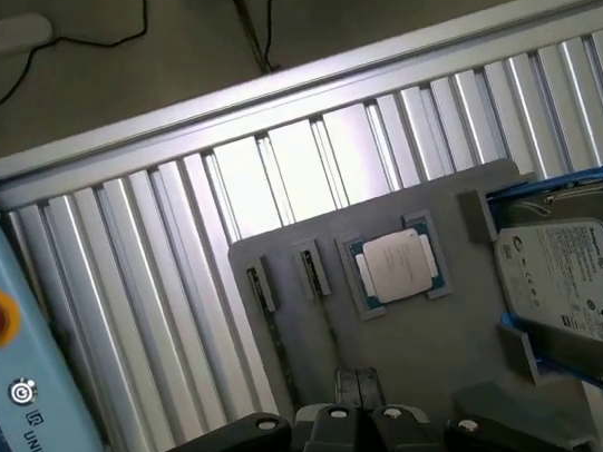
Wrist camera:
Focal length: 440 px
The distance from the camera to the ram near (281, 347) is 29.7 cm.
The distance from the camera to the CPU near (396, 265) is 28.3 cm.
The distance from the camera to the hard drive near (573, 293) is 20.7 cm.
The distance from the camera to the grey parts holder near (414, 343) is 29.3 cm.
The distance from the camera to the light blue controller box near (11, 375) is 27.0 cm.
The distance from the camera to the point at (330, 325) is 29.6 cm.
